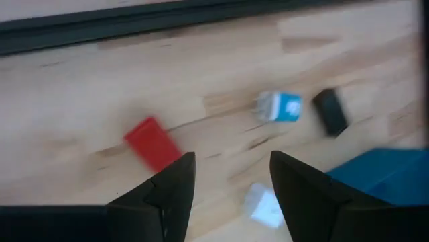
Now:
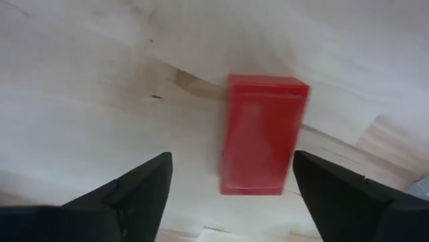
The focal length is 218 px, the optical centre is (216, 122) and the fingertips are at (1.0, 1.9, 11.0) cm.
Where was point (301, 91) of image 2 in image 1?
[149, 120]
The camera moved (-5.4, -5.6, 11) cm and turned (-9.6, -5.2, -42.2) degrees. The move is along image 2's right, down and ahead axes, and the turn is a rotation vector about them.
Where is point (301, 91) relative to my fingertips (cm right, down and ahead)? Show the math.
Match in image 1: (149, 120)
Lens distortion: small
With the camera's turn undone = (149, 120) rotated by (9.6, 5.2, 42.2) degrees = (198, 48)
Disparity in x = 198 - 301 = -103 px
Pixels from centre = 198 - 216 = -18 px
Depth = (focal length · move right - pixels from centre · move ahead) / disparity = (218 · (-5.4) - (-18) · 11) / (-103) = (-1177.2 - (-198)) / (-103) = -979.2 / (-103) = 9.5 cm
Right of the camera = (x - centre x) · depth / focal length = (301 - 216) · 9.5 / 218 = 3.7 cm
Down from the camera = (y - centre y) · depth / focal length = (91 - 122) · 9.5 / 218 = -1.4 cm
From the fingertips = (right, down, depth) - fingertips = (3.7, -1.4, 9.5) - (1.0, 1.9, 11.0) = (2.7, -3.3, -1.5) cm
Between the fingers? no
